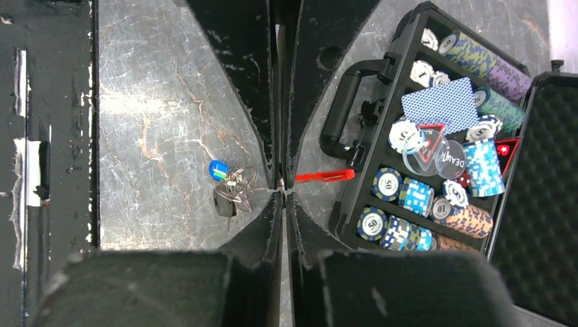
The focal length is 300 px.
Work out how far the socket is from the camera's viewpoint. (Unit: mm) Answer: no socket visible
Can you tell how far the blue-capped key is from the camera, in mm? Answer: 347
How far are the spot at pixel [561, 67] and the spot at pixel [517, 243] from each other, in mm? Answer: 348
